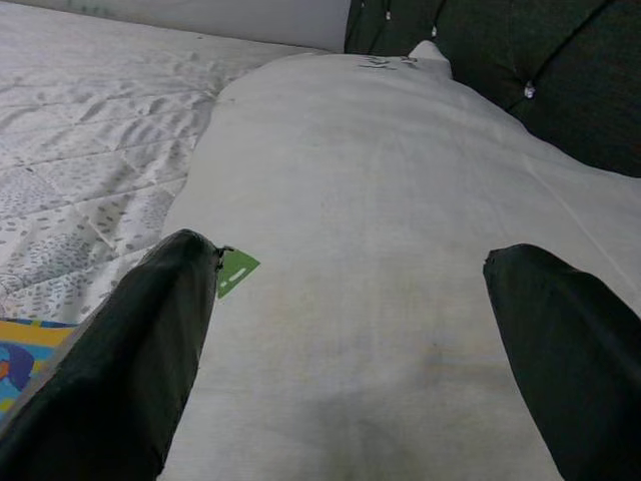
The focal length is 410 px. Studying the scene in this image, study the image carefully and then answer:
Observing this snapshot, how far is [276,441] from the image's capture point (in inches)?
5.59

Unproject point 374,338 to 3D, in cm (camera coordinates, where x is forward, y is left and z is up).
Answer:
(15.3, -2.0, -3.7)

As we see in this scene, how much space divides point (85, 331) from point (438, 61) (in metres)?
0.492

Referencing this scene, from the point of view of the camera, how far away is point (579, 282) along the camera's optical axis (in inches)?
3.01

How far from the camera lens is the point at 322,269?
0.578 feet

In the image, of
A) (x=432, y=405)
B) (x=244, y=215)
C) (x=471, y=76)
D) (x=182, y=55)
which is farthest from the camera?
(x=182, y=55)

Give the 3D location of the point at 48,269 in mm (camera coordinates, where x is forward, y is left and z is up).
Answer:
(347, 230, -26)

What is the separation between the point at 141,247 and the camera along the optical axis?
39.2 cm

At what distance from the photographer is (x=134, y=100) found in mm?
703

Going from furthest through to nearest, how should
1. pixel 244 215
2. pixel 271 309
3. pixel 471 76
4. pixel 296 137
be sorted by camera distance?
pixel 471 76 → pixel 296 137 → pixel 244 215 → pixel 271 309

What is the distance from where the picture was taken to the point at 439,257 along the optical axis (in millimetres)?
171

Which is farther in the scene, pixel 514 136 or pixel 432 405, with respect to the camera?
pixel 514 136

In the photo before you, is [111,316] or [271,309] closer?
[111,316]

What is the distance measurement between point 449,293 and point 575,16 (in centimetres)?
33.4

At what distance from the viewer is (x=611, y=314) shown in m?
0.068

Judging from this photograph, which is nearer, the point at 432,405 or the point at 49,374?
the point at 49,374

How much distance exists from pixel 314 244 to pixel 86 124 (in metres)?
0.554

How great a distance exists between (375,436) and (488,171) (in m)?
0.148

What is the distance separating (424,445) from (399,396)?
0.056 ft

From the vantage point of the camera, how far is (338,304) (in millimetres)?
164

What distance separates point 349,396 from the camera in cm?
14.5

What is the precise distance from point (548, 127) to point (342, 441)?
0.355 meters

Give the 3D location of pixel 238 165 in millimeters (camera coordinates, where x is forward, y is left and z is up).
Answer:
(266, 53, 47)
